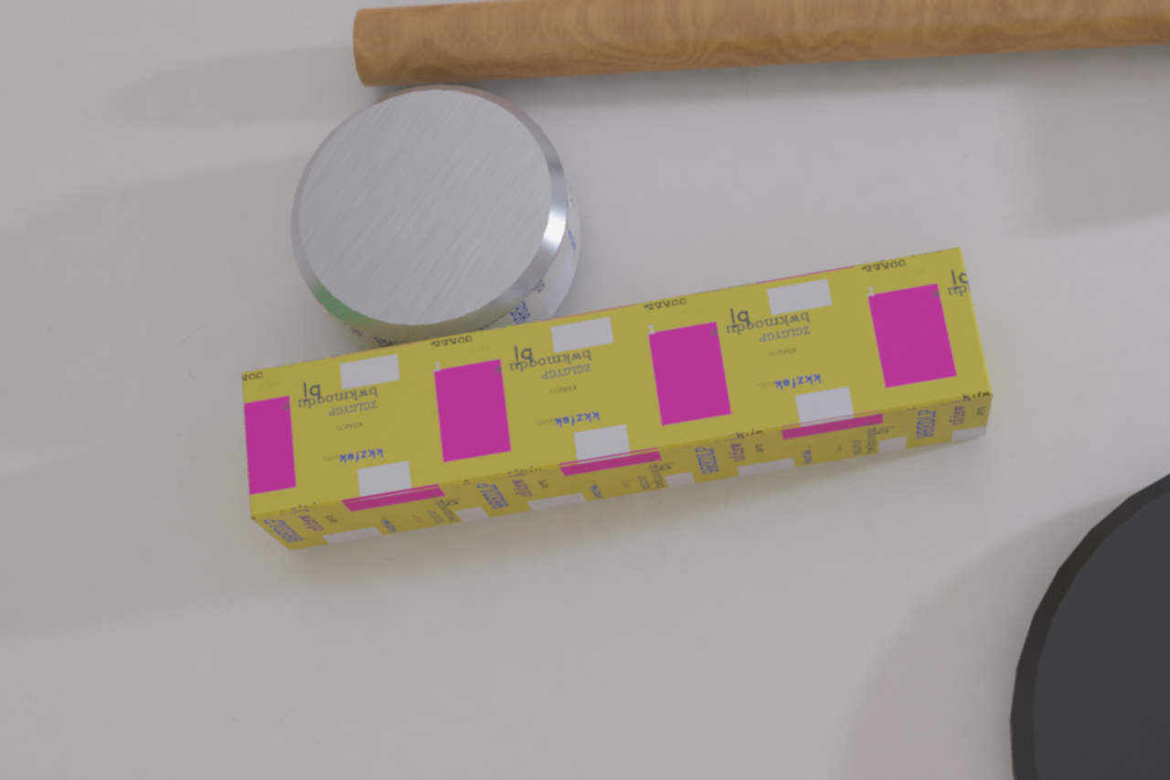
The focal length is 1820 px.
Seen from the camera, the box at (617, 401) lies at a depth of 51 cm.
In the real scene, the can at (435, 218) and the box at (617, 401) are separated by 8 cm, point to point.
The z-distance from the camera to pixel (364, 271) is 54 cm.
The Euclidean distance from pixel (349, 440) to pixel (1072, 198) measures 23 cm.
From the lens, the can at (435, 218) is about 54 cm away.
